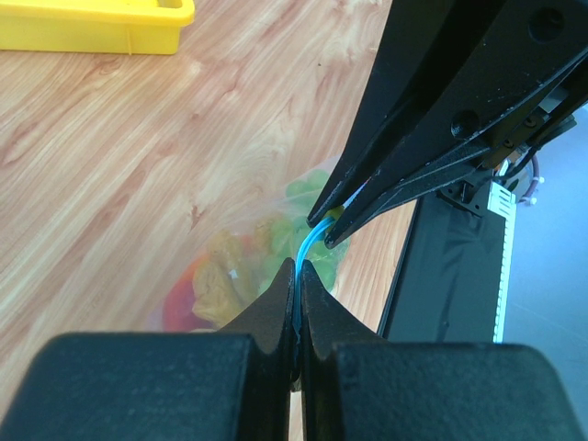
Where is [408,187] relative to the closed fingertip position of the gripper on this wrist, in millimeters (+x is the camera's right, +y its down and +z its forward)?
(50, -36, 14)

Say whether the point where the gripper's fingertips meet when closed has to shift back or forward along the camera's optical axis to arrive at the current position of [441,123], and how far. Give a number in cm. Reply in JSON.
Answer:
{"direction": "back", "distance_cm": 3.7}

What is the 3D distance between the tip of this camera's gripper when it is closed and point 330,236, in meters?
0.022

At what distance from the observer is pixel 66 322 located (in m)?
0.264

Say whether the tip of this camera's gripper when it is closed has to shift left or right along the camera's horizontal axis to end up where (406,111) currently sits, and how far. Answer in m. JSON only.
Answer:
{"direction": "right", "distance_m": 0.038}

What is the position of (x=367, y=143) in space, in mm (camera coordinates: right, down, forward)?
(25, -29, 132)

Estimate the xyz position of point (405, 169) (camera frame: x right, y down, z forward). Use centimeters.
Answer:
(3.7, -1.9, 12.7)

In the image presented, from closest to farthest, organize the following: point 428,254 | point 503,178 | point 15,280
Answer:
point 15,280, point 428,254, point 503,178

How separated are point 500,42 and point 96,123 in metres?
0.343

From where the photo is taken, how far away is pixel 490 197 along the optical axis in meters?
0.459

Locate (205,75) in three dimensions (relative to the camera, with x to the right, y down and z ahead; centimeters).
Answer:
(-10.4, -16.2, 39.1)

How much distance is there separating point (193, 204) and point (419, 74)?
26.0cm

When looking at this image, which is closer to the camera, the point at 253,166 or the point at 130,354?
the point at 130,354

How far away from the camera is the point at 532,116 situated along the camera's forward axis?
12.4 cm

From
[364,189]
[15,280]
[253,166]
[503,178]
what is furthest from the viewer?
[503,178]

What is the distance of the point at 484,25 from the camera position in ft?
0.318

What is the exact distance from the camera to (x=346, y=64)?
0.472m

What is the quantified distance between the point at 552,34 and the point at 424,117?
3.9 cm

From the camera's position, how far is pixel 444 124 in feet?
0.365

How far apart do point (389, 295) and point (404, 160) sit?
0.855 feet

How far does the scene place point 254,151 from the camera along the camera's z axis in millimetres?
375

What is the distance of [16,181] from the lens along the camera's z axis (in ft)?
0.949

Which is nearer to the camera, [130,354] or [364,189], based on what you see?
[130,354]

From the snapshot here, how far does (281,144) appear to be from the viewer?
0.389m

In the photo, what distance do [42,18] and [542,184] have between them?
0.608 m

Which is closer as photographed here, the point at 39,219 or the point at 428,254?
the point at 39,219

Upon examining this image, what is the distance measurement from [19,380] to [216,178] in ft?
0.704
